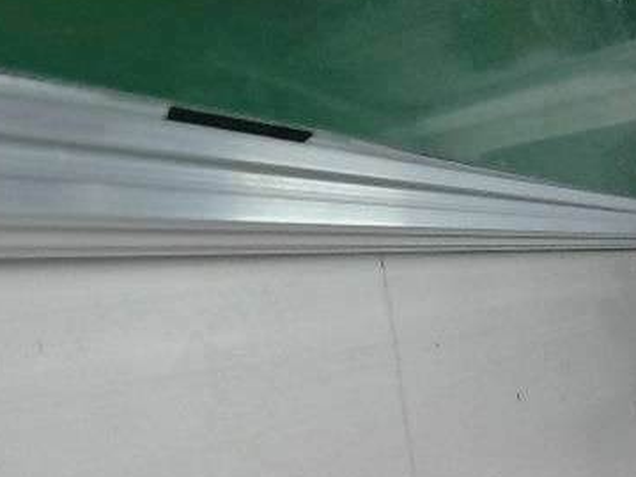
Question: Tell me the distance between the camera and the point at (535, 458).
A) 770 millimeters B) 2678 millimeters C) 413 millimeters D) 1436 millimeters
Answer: A

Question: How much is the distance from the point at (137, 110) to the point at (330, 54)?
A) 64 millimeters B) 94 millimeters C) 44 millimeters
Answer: A

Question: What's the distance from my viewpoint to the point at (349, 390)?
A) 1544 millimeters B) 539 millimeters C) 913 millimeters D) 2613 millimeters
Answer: B

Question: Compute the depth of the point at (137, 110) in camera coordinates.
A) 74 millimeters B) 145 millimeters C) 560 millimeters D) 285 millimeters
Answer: B

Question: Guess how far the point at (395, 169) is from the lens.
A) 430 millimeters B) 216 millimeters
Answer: B

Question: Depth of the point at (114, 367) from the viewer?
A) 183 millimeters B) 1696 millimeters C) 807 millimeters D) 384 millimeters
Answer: D

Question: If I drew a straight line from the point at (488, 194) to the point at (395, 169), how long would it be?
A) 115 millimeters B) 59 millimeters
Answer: B

